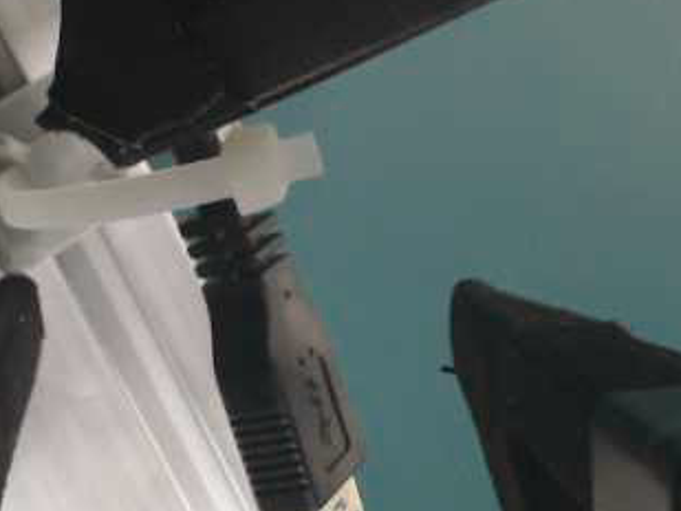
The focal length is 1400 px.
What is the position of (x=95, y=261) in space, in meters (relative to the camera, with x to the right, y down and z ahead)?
(-0.031, 0.001, 0.178)

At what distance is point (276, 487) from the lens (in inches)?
6.20

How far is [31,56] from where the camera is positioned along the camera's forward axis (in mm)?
174

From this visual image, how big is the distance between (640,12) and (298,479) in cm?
16.0

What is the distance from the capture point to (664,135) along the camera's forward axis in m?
0.286

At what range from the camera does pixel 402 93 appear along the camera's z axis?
0.246 metres

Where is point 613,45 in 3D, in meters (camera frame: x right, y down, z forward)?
(0.054, -0.041, 0.278)

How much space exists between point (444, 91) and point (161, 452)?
9.8 centimetres

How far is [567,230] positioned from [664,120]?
0.119 feet

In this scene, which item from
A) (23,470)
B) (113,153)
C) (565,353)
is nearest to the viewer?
(565,353)

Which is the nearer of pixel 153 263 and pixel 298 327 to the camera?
pixel 298 327

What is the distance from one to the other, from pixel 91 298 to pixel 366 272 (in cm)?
7.3

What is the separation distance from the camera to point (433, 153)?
25.0cm

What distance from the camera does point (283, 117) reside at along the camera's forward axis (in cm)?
23.2

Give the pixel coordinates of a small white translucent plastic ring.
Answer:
(135, 183)

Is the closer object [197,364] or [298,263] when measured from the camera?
[197,364]

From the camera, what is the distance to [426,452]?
247 mm

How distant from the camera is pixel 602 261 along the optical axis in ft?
0.900
